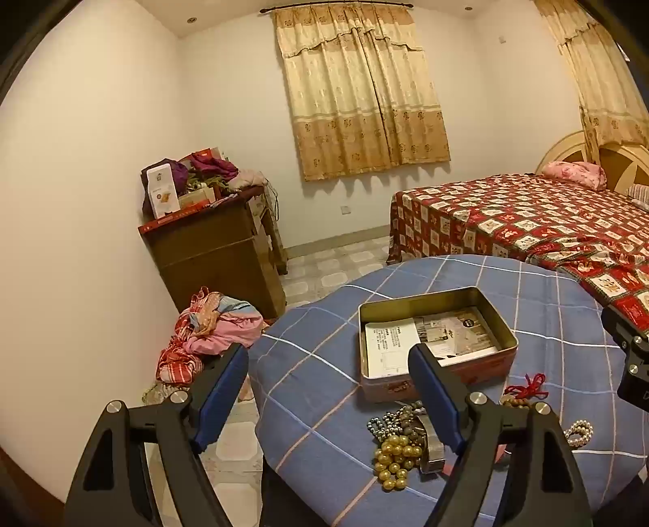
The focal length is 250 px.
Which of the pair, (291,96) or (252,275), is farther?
(291,96)

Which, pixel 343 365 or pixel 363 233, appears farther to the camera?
pixel 363 233

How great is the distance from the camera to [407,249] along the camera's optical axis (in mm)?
1560

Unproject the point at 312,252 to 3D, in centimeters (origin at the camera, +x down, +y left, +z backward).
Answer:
(-27.2, 14.8, -249.6)

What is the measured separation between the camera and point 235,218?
1.107m

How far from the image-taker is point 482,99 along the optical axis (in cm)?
188.4

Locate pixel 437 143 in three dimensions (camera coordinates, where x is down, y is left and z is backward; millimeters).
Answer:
(-1374, -1110, -2070)

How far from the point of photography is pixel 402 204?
142.7 cm

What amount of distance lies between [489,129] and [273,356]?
3210 mm

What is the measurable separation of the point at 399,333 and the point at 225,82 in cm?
251.2

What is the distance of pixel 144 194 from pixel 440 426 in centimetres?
154.0

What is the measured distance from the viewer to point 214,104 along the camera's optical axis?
1712mm

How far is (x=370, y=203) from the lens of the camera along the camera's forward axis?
236.7 centimetres

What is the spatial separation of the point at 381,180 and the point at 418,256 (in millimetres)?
1212

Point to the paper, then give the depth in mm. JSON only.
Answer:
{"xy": [390, 340], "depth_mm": 364}

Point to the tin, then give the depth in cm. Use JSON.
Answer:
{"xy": [503, 324], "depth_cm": 27.1}

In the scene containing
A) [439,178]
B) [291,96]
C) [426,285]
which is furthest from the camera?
[439,178]

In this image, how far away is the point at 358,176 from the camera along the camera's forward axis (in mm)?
2235

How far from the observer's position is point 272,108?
183.1 centimetres
